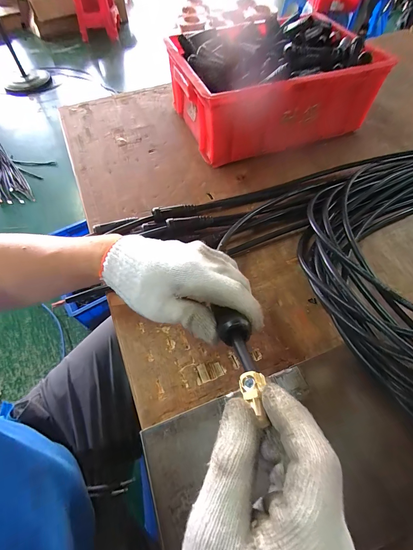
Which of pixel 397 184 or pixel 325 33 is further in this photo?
pixel 325 33

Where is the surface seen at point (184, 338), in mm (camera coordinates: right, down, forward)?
(-31, 90, 382)

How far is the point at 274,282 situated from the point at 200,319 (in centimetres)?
22.0

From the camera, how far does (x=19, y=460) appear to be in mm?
261

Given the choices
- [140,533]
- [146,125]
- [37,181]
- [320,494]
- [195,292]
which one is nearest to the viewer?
[320,494]

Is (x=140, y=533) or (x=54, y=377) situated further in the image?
(x=54, y=377)

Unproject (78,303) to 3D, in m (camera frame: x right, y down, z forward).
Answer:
(-0.569, 0.125, 1.191)

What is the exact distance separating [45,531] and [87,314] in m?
0.88

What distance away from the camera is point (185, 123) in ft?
2.14

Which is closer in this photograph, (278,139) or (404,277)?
(404,277)

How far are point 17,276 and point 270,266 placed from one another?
347 mm

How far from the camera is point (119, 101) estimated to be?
2.387ft

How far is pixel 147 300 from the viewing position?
0.24 metres

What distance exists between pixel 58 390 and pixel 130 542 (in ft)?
0.81

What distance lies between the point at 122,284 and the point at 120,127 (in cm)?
57.5

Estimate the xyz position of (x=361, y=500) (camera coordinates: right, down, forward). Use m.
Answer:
(0.156, 0.228, 0.272)

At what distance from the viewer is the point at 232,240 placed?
470 millimetres

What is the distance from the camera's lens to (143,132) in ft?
2.14

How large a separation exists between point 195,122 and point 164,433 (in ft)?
1.98

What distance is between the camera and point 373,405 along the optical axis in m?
0.33

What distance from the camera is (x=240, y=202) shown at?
1.677ft

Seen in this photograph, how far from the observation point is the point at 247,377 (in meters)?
0.19

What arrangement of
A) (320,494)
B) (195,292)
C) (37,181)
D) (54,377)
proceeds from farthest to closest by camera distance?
(37,181) > (54,377) > (195,292) > (320,494)
